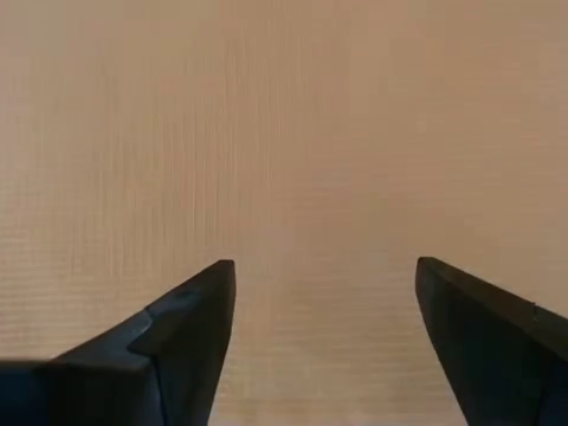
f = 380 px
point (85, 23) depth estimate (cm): 16.8
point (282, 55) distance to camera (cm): 15.6
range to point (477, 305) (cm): 7.6
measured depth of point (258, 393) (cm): 14.7
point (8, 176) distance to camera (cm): 16.8
